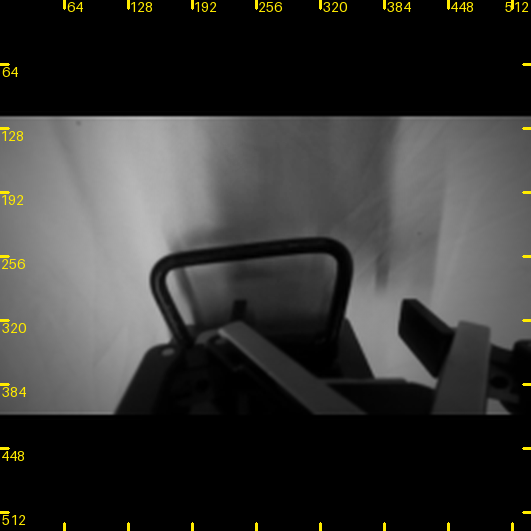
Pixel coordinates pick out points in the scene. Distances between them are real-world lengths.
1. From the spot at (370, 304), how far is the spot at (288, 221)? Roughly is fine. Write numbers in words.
Three inches
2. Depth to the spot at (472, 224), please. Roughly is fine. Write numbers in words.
Seven inches
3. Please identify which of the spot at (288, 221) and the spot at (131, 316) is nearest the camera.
The spot at (288, 221)
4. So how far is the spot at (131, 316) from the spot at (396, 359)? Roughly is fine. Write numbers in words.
Eight inches
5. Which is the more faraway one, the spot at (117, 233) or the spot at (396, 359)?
The spot at (396, 359)
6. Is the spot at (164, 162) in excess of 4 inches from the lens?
Yes
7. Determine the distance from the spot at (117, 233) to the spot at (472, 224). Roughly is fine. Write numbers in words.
Nine inches
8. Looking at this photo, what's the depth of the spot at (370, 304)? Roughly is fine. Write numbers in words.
Eight inches
